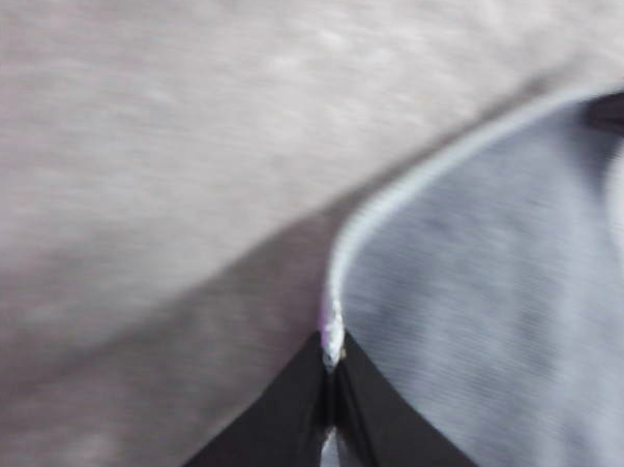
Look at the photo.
Estimate depth: the point at <186, 153>. Measure in cm. Tell me briefly.
Answer: 13.5 cm.
between the point at <536, 253> and the point at <310, 372> which is further from camera
Tell me briefly.
Answer: That would be the point at <536, 253>.
Which of these two is further from the camera: the point at <619, 384>, the point at <482, 179>? Tell me briefly.
Answer: I think the point at <619, 384>.
Please report the distance between the lens and the point at <601, 311>. Measure in cm. Tell me briefly.
Answer: It's 24.9 cm away.
What distance is there between the point at <601, 311> and the point at <482, 179> in cm? Tell me briefly.
Answer: Somewhere around 11.0 cm.
